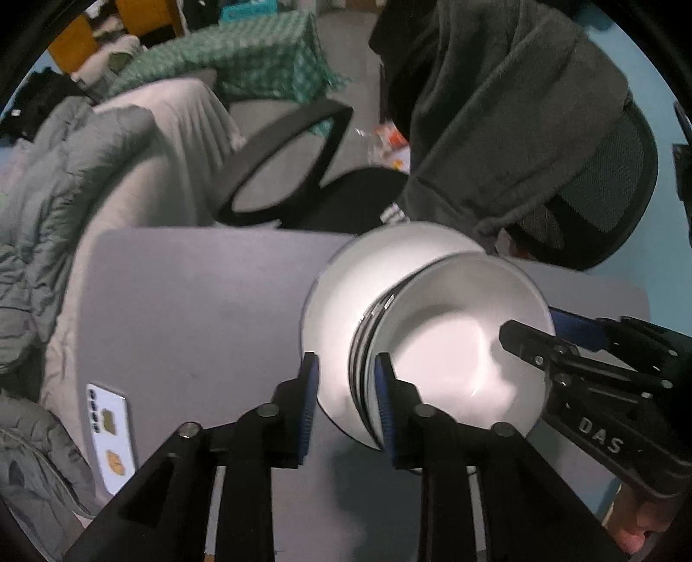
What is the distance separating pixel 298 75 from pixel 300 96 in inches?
4.19

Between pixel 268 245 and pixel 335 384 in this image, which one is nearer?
pixel 335 384

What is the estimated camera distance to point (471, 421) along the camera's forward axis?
0.456ft

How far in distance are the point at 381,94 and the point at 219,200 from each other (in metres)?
1.209

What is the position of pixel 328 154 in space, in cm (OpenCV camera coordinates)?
(-2.8, -25.0, 44.3)

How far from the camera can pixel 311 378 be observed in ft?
0.338

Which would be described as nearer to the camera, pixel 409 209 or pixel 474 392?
pixel 474 392

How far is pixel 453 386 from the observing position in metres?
0.150

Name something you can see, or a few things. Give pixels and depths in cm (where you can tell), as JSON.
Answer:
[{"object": "black office chair", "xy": [303, 173]}, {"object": "large white plate", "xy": [346, 311]}, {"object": "grey table", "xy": [195, 303], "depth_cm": 20.9}, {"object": "white phone", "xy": [110, 437]}, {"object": "grey garment", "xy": [498, 108], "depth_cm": 25.5}]

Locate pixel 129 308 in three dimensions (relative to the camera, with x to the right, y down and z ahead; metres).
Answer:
(-0.214, 0.018, 0.201)

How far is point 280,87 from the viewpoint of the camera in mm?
959

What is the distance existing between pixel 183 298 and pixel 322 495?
0.221 m

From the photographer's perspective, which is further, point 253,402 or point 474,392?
point 253,402

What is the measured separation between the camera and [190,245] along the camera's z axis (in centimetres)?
21.7

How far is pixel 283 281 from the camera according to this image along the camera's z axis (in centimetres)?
21.9

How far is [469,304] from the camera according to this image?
149 millimetres

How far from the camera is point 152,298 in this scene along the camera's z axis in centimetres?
20.6

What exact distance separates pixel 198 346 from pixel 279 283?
3.63 inches
